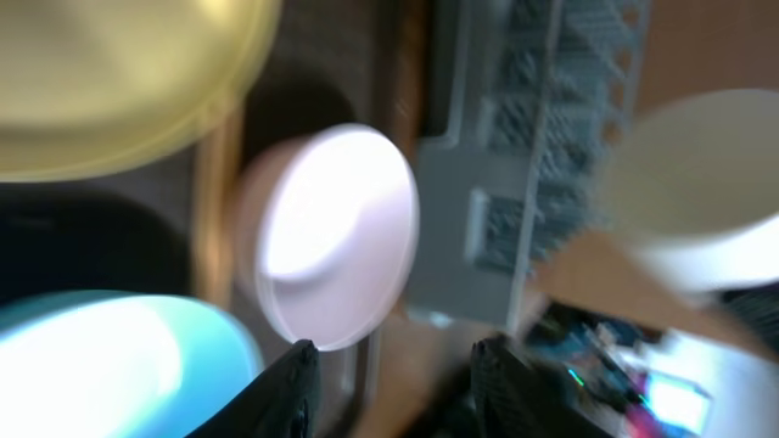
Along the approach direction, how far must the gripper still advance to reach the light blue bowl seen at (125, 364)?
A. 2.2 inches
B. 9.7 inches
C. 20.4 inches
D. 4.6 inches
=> A
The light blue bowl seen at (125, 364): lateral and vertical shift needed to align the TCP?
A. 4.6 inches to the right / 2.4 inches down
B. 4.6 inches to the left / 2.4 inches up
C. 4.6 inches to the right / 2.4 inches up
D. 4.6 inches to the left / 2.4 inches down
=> D
